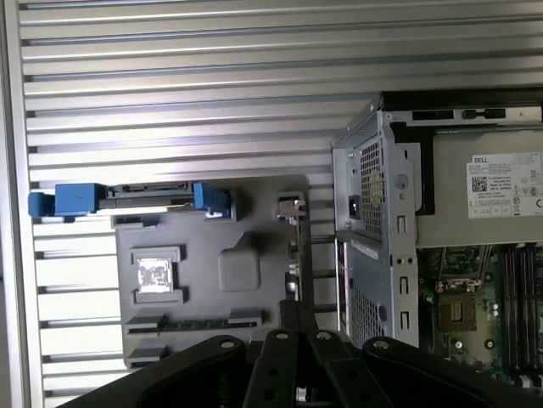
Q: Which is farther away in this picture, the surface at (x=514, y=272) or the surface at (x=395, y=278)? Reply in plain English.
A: I think the surface at (x=514, y=272).
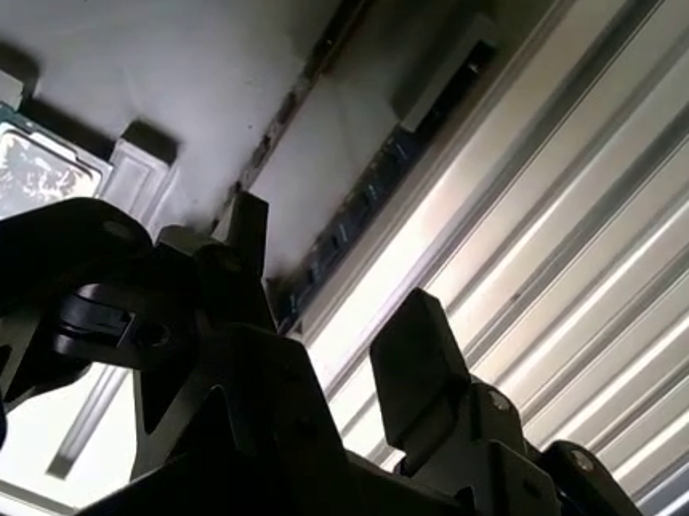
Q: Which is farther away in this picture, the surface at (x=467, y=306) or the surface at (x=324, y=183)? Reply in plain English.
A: I think the surface at (x=467, y=306).
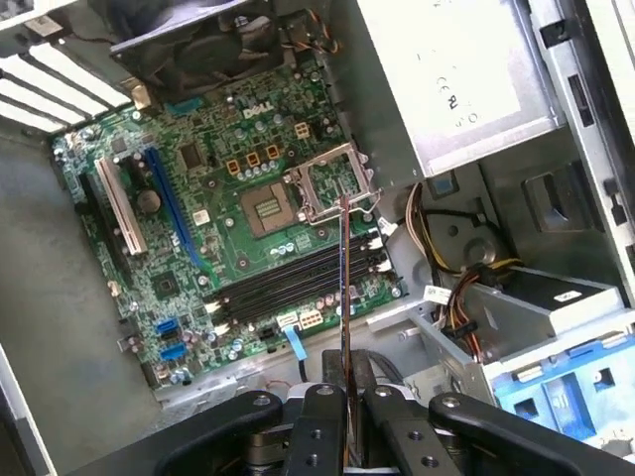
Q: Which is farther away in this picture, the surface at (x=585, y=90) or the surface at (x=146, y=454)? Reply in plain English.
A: I think the surface at (x=585, y=90).
